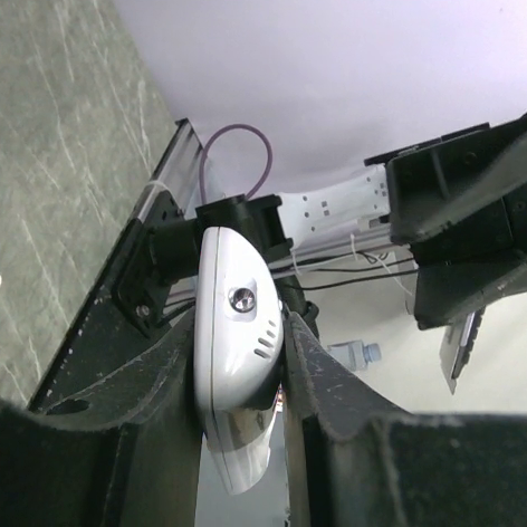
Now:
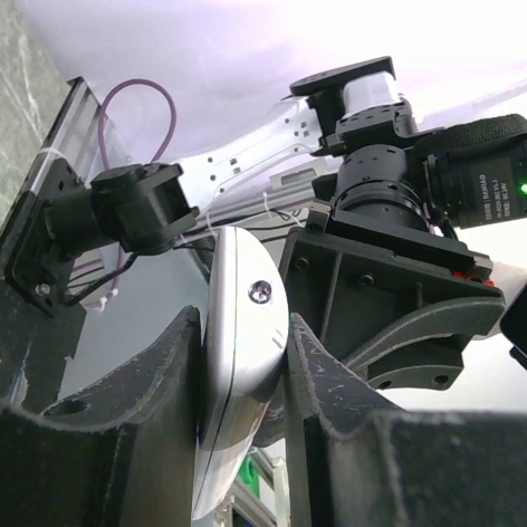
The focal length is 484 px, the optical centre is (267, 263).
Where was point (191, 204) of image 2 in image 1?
[286, 235]
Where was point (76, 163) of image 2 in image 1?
[177, 196]
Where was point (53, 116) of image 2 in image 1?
[160, 152]
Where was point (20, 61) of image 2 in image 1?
[138, 102]
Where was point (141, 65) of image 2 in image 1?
[243, 108]
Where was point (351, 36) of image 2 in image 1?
[449, 83]
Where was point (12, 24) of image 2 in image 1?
[134, 70]
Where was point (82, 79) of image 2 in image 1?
[187, 121]
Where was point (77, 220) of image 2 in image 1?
[179, 248]
